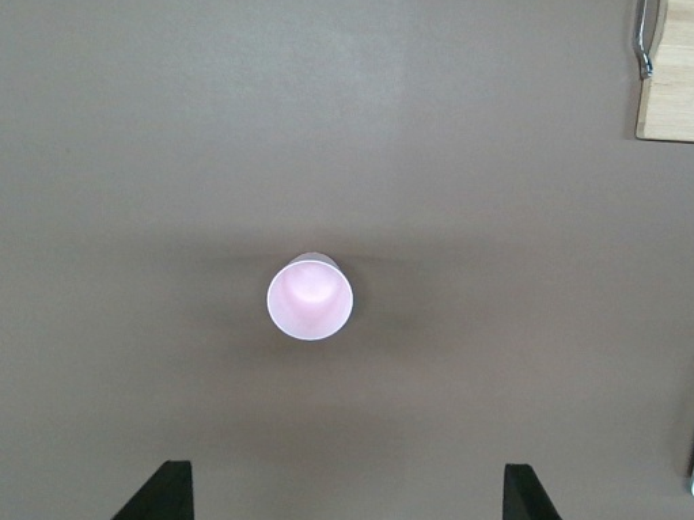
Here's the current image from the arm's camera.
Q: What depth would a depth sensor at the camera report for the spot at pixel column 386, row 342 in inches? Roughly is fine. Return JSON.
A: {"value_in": 23}
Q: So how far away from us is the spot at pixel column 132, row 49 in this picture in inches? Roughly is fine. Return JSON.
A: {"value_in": 20}
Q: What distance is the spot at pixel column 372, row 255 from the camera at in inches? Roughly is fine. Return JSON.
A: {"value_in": 22}
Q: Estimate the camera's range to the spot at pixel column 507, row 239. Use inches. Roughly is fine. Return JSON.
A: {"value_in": 22}
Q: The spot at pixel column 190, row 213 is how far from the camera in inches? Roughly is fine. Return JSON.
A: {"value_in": 21}
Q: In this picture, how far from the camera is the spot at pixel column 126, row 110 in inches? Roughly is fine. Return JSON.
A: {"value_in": 20}
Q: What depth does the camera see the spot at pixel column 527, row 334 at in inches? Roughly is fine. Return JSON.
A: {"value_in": 23}
